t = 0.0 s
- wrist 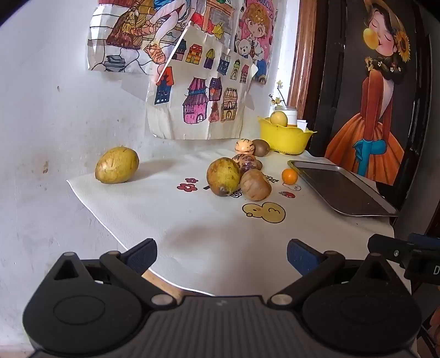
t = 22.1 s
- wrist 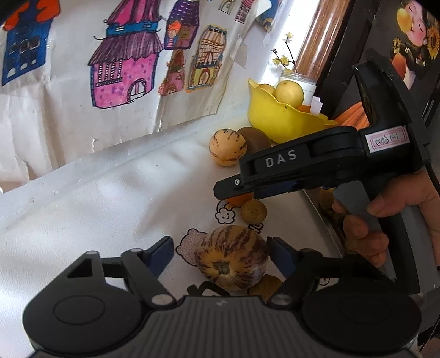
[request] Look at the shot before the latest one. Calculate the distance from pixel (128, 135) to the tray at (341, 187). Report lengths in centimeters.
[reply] Somewhere around 48.8 cm.
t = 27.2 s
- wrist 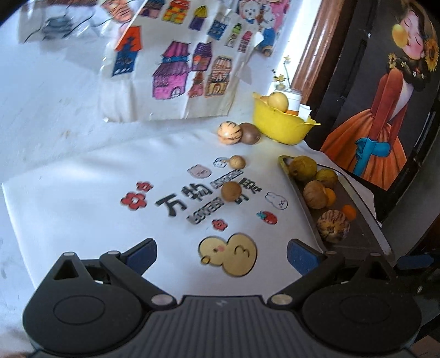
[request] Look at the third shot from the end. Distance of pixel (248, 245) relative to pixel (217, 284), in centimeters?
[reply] 6.6 cm
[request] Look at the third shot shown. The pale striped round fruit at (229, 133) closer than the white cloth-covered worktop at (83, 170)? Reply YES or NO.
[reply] NO
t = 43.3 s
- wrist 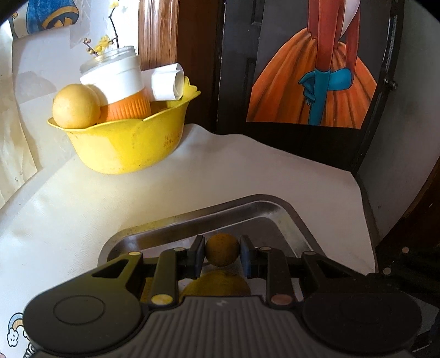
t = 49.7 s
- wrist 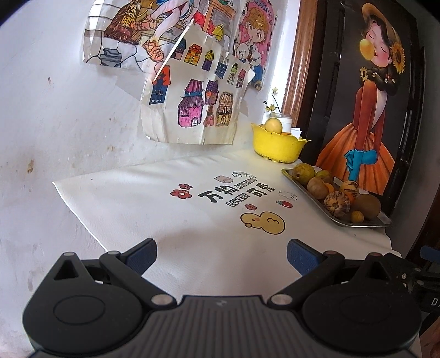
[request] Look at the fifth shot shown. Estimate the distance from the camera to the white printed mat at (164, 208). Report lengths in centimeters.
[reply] Maybe 24.7 cm.
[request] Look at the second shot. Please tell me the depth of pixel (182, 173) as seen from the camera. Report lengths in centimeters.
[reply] I'd say 24.5 cm.
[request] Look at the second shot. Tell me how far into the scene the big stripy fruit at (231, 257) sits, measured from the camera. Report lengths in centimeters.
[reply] 12.9 cm or so.
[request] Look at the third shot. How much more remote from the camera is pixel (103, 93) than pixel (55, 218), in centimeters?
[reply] Pixel (103, 93) is 6.9 cm farther back.
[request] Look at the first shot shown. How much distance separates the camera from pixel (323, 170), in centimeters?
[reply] The depth is 54.5 cm.
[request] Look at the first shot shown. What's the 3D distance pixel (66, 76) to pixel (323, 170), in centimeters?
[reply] I'd say 64.4 cm.
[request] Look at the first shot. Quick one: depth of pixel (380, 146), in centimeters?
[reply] About 89.8 cm from the camera.
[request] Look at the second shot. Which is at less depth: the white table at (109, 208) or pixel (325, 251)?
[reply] The white table at (109, 208) is closer.
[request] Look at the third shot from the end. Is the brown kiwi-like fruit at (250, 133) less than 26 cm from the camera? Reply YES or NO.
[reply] NO
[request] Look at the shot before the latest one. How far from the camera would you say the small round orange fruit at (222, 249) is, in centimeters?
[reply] It's roughly 13.7 cm from the lens.
